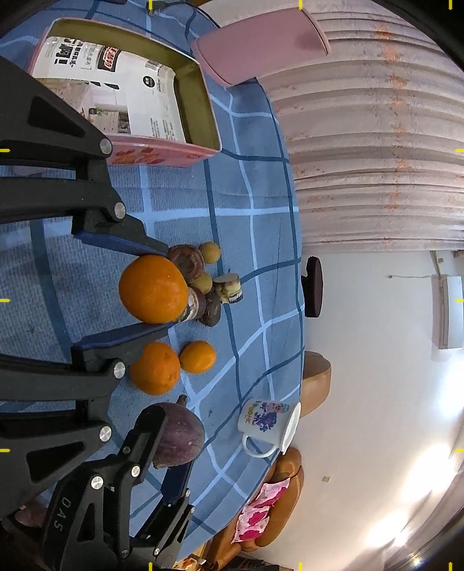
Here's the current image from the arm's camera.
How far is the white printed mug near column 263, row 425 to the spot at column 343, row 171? Taking depth into account, the white printed mug near column 263, row 425 and the spot at column 343, row 171 are 143 centimetres apart.
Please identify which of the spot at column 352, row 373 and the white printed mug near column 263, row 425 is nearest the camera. Weighing the spot at column 352, row 373 against the white printed mug near column 263, row 425 for camera distance, the nearer is the white printed mug near column 263, row 425.
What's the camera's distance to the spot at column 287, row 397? The depth of the spot at column 287, row 397 is 46 centimetres.
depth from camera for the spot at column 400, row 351 Measured from the camera, the spot at column 400, row 351 is 171 centimetres away.
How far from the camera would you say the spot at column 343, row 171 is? The depth of the spot at column 343, row 171 is 108 centimetres.
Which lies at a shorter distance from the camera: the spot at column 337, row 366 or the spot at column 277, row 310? Between the spot at column 337, row 366 and the spot at column 277, row 310, the one closer to the camera is the spot at column 277, row 310.
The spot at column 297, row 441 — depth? In this image, the depth of the spot at column 297, row 441 is roughly 210 centimetres.
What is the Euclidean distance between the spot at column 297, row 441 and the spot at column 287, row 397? From the spot at column 297, row 441 to the spot at column 287, row 397 it is 246 centimetres.
